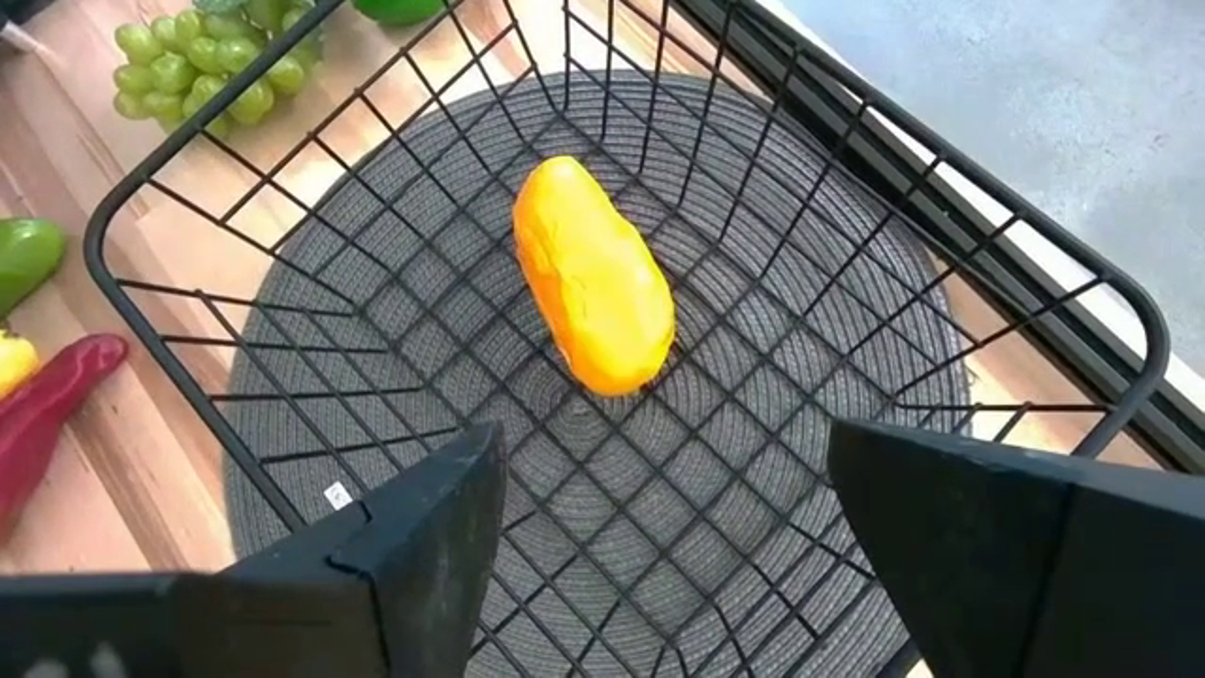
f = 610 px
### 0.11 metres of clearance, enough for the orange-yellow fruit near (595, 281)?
Yes.

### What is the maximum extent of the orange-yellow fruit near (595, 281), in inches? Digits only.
4.3

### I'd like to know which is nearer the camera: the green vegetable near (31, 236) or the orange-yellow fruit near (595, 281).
orange-yellow fruit

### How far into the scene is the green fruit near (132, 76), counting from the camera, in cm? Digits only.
31.8

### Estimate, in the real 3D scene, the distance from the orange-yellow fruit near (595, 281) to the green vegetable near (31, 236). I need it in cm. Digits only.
31.0

